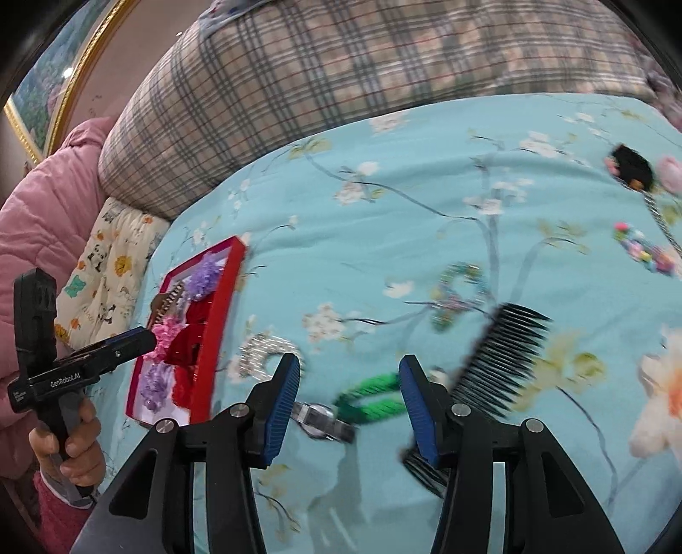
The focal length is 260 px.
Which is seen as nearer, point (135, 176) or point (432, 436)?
point (432, 436)

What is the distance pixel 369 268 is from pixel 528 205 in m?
0.175

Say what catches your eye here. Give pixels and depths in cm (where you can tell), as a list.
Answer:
- multicoloured bead string (644,252)
- wristwatch (322,420): 19.6 cm

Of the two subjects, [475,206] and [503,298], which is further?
[475,206]

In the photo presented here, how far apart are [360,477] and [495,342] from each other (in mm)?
134

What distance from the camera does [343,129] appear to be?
372mm

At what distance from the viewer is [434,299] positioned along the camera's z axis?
0.698 feet

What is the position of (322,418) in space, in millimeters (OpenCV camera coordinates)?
(-20, 103, 197)

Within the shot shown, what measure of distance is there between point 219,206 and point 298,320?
1.113ft

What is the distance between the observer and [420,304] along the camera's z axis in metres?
0.218

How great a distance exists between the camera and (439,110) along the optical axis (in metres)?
0.313

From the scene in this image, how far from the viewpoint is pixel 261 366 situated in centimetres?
25.0

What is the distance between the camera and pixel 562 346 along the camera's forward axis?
0.417 ft

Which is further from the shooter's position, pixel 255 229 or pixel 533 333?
pixel 255 229

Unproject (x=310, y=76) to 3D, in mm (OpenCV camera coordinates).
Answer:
(-59, -351, 318)

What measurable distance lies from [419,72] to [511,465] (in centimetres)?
48.2

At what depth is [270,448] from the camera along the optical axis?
6.7 centimetres

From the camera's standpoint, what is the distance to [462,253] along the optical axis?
0.712ft
